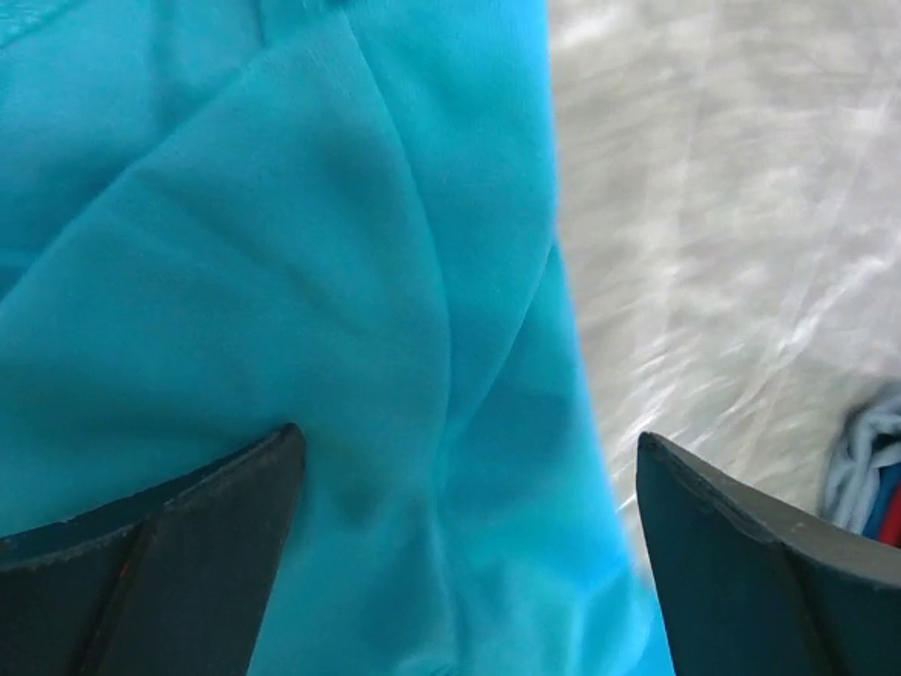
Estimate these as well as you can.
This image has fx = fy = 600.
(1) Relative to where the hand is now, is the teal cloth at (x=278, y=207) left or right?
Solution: Left.
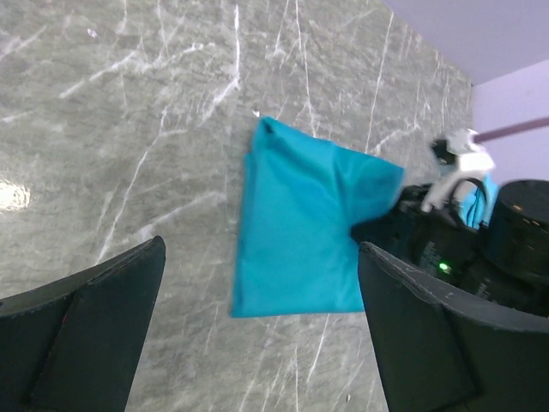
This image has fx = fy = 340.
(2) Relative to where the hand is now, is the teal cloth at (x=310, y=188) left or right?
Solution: Right.
